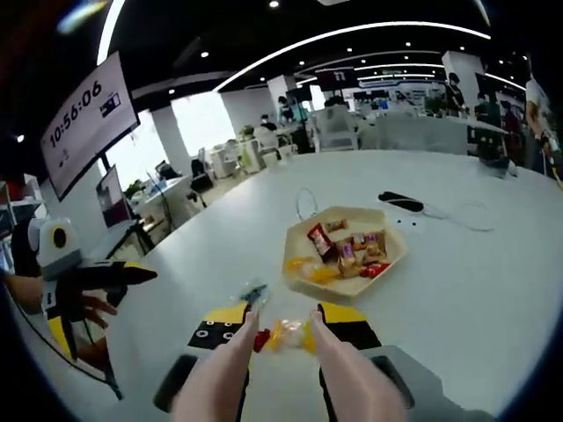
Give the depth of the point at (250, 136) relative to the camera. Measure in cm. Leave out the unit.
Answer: 377.7
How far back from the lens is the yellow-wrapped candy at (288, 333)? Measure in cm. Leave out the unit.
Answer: 19.3
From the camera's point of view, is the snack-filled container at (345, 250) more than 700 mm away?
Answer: no
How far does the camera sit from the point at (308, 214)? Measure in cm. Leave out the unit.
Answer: 45.4
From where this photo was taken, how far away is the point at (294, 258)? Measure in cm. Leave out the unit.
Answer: 31.8
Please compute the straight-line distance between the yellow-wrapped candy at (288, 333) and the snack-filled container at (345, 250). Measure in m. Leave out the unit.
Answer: 0.155
